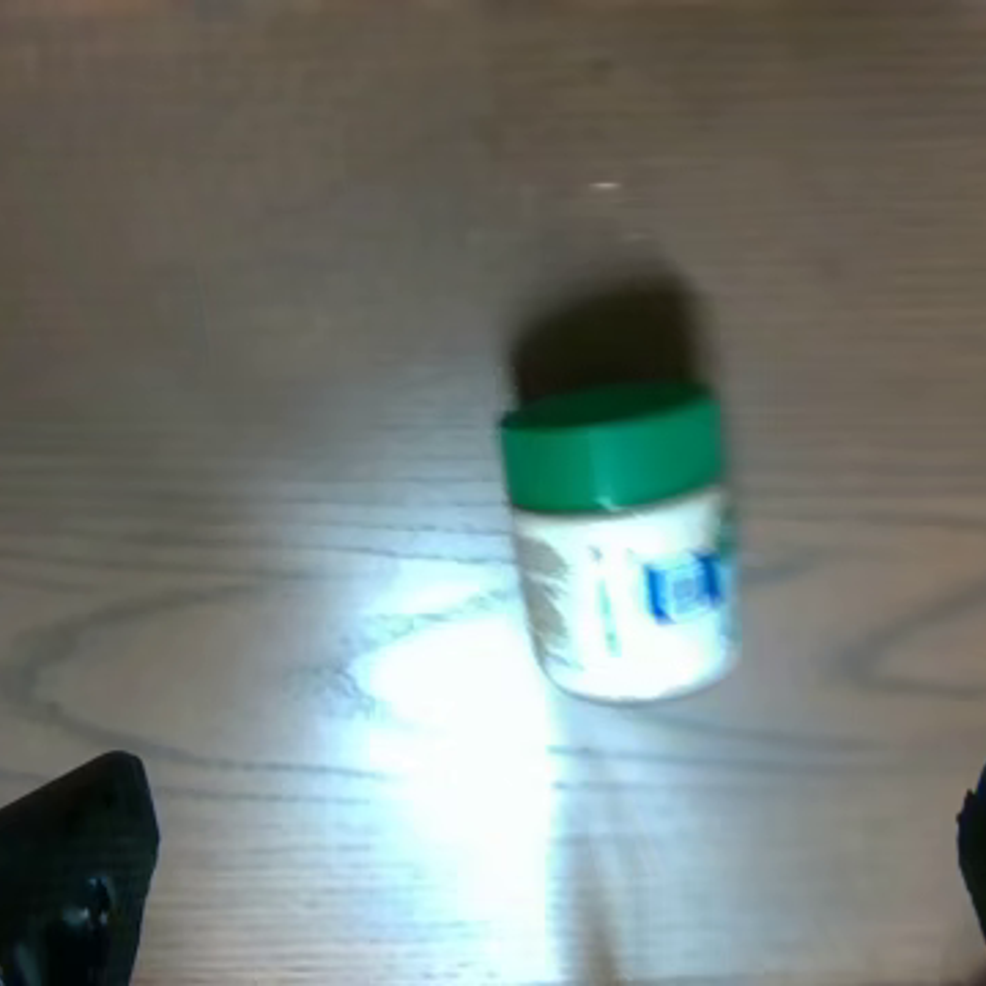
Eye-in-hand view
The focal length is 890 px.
For this frame, decide whether the end effector is aligned with the jar to within 24 mm. Write 1 for yes and 0 for no.
0
Tool tip moves 300 mm along its heading. Still short of the jar afterwards? Write 1 for yes and 0 for no.
0
